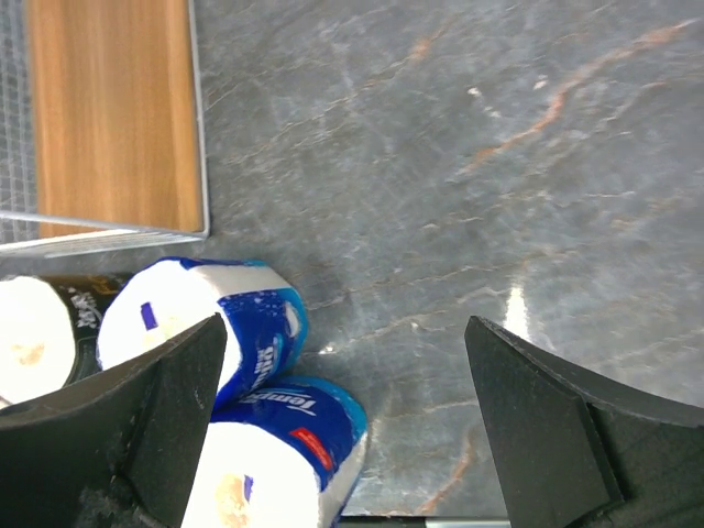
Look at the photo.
Placing cropped thumbnails of the plastic-wrapped roll near (x=52, y=314) and the blue-wrapped paper towel roll near (x=179, y=290) side by side in their original left-to-right order, which would be at the right end, the plastic-wrapped roll near (x=52, y=314) or the blue-wrapped paper towel roll near (x=179, y=290)? -> The blue-wrapped paper towel roll
Seen from the camera, would moving rightward make the gripper's sideways miss of the plastic-wrapped roll near (x=52, y=314) worse? -> Yes
Pushing the blue-wrapped paper towel roll near (x=179, y=290) from its right side in the image, would it travel toward the middle or the edge of the photo? -> The edge
